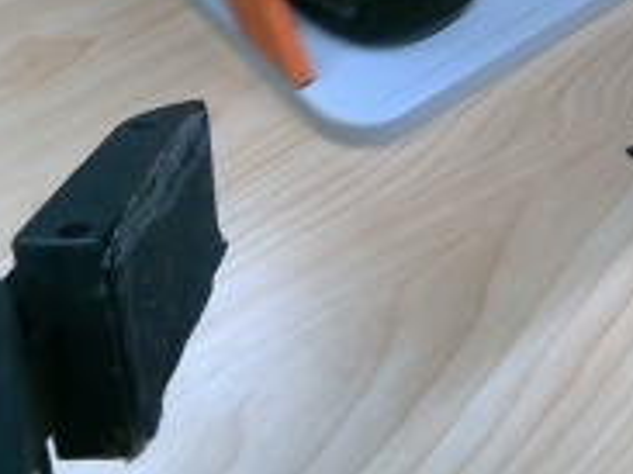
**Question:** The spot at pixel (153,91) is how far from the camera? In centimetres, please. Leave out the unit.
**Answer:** 27.3

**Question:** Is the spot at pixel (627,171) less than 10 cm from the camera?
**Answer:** no

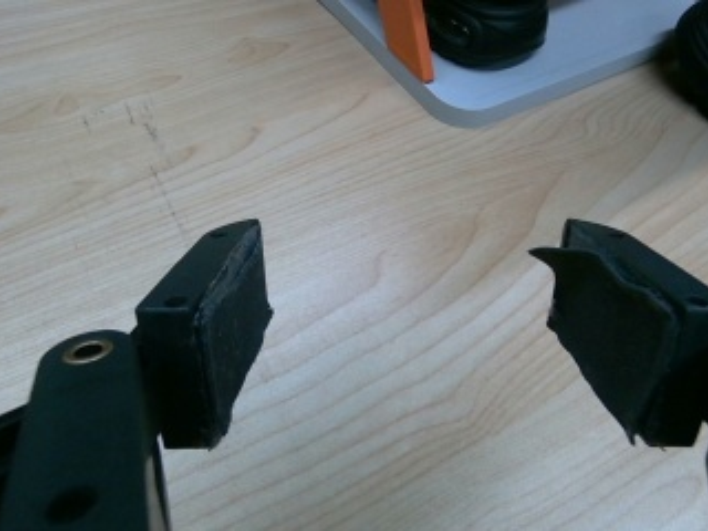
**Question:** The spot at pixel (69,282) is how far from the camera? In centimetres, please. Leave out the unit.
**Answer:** 18.7

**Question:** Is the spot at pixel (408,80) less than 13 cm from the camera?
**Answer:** no

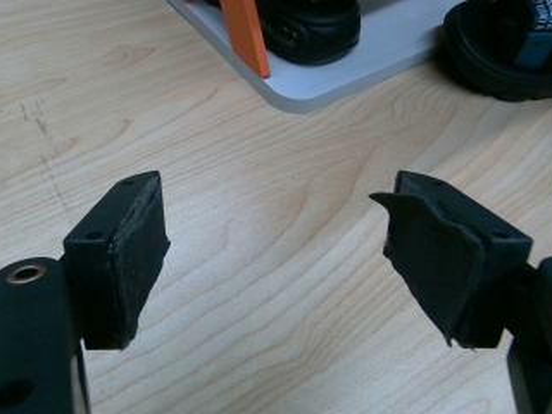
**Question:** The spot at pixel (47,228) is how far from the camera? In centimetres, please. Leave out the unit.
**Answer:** 17.6

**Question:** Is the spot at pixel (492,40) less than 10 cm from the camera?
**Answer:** no

